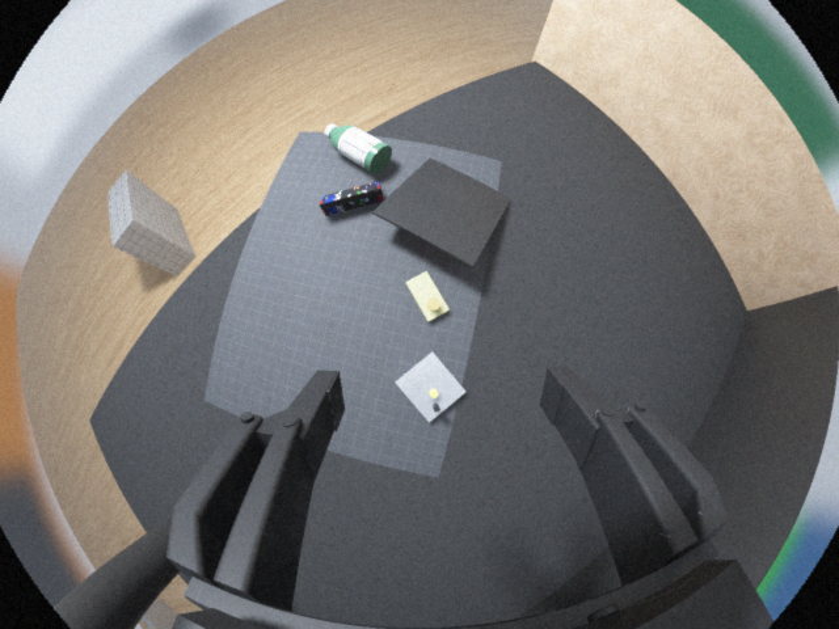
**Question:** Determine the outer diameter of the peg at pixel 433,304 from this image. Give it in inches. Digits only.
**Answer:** 0.7

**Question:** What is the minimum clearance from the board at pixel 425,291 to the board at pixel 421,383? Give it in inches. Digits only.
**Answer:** 1.8

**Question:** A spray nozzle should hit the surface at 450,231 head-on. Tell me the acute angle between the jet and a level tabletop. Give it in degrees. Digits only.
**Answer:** 73

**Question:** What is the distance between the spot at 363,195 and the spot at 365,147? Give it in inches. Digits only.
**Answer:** 3.7

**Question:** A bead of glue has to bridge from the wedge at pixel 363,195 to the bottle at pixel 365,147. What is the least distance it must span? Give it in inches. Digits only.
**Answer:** 0.7

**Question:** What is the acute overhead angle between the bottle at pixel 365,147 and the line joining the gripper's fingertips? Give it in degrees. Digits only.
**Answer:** 40

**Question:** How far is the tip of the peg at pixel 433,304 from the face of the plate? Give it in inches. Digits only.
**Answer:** 0.5

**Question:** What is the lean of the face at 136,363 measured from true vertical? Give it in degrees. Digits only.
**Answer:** 90

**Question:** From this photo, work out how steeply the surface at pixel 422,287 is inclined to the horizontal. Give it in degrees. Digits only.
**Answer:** 0

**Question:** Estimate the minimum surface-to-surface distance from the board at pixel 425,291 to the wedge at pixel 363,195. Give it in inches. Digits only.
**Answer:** 6.1

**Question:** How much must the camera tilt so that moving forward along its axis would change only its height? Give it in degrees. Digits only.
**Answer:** 10

